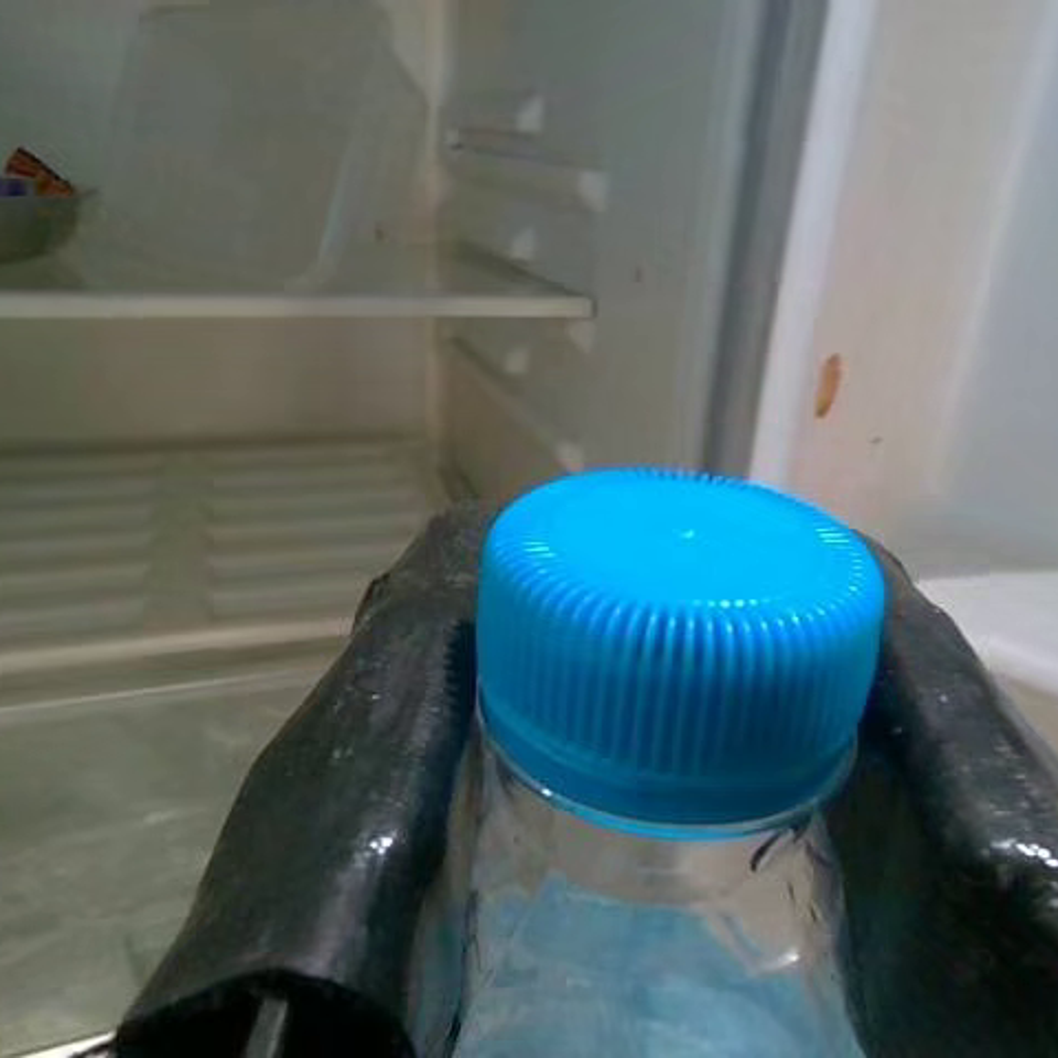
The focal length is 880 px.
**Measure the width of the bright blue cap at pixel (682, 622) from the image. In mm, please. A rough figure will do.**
29 mm

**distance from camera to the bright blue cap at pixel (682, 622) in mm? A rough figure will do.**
58 mm

